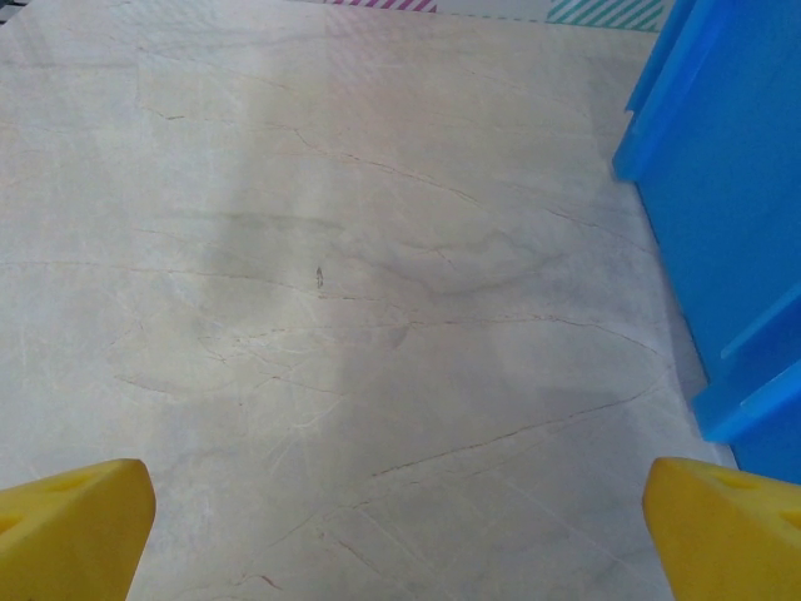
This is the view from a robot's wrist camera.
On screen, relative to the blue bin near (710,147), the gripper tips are lower.
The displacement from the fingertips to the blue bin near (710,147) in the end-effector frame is 5 inches to the right, 2 inches up and 5 inches forward.
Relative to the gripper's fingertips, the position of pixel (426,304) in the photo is higher.
